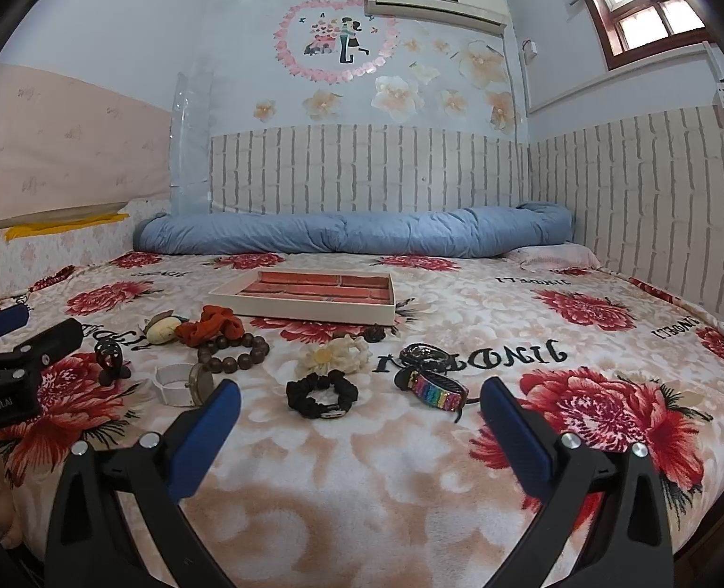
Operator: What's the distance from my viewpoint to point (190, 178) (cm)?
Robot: 137.3
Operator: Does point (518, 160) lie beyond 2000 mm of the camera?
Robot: no
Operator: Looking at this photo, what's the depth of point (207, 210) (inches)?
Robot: 56.4
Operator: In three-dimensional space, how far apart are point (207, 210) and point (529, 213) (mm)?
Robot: 1632
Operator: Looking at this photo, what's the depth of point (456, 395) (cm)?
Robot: 24.4
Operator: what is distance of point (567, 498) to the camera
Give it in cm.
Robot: 4.1
